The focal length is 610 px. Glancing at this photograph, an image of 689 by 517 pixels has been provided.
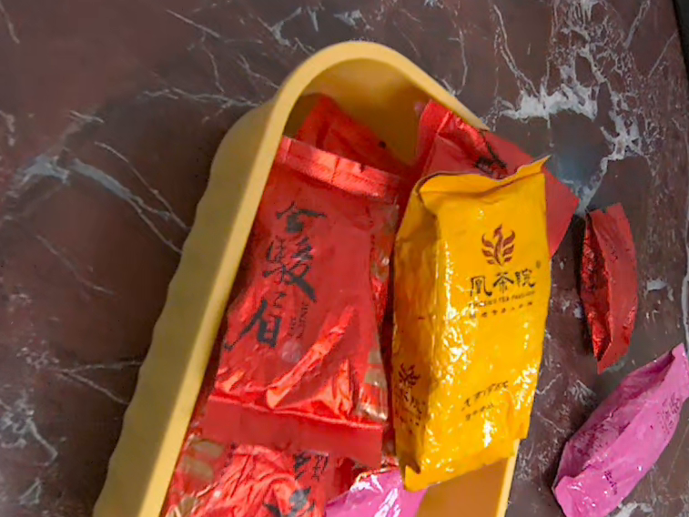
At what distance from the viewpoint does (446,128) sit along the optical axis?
0.23 metres

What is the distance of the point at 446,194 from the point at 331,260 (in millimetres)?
46

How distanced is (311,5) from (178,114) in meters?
0.09

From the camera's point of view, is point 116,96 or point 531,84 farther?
point 531,84

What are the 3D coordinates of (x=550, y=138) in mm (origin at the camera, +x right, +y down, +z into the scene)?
(135, -74, 406)

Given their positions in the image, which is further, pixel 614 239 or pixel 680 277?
pixel 680 277

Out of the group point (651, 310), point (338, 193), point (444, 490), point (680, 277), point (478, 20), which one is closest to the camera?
point (338, 193)

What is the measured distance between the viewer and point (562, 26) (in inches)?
16.34

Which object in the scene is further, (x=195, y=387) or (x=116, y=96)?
(x=116, y=96)

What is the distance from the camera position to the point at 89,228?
220 millimetres

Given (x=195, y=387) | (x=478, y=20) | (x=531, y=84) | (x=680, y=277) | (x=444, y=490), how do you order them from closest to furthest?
(x=195, y=387)
(x=444, y=490)
(x=478, y=20)
(x=531, y=84)
(x=680, y=277)

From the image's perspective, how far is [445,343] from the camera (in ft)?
0.67

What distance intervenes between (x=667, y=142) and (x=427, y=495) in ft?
1.25

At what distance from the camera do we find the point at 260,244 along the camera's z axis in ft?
0.61

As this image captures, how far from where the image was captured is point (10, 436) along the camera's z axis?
0.20 m

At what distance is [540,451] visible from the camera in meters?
0.40

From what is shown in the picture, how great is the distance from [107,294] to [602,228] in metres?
0.33

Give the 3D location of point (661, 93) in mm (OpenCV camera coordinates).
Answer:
(261, -127, 509)

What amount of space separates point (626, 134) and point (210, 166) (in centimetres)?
35.5

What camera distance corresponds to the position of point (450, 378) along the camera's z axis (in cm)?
20.8

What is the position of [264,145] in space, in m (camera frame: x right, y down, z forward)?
(-0.025, -0.033, 0.190)

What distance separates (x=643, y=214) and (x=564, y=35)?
157mm

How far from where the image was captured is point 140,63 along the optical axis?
0.23 m
